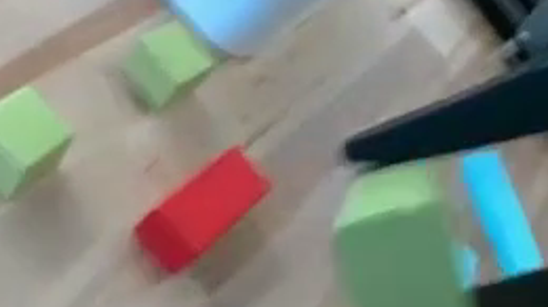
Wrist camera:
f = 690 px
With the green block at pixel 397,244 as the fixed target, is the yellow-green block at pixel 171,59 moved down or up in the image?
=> down
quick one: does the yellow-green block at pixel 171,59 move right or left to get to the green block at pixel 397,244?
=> right
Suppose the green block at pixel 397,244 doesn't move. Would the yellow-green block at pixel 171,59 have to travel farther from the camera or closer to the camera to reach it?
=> closer
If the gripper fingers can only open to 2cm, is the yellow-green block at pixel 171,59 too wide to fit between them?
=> yes
